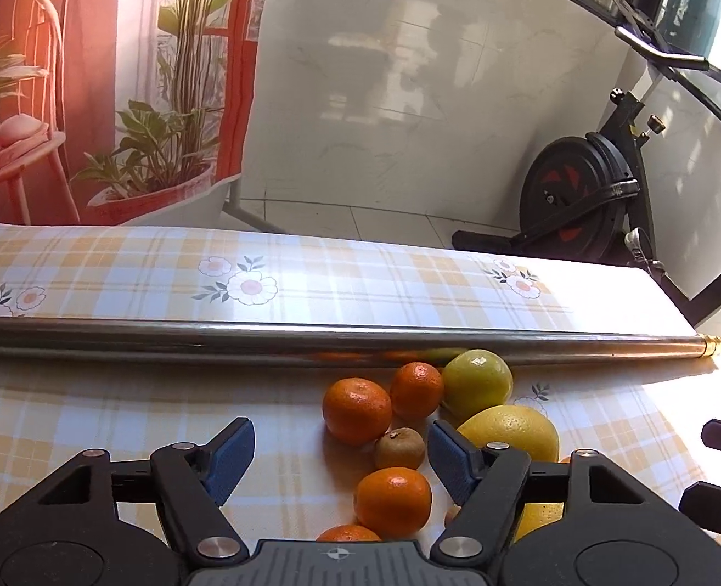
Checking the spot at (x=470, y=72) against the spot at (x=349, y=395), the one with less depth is the spot at (x=349, y=395).
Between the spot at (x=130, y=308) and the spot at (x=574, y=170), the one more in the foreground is the spot at (x=130, y=308).
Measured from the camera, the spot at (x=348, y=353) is 0.25 metres away.
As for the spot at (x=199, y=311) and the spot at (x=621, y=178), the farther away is the spot at (x=621, y=178).
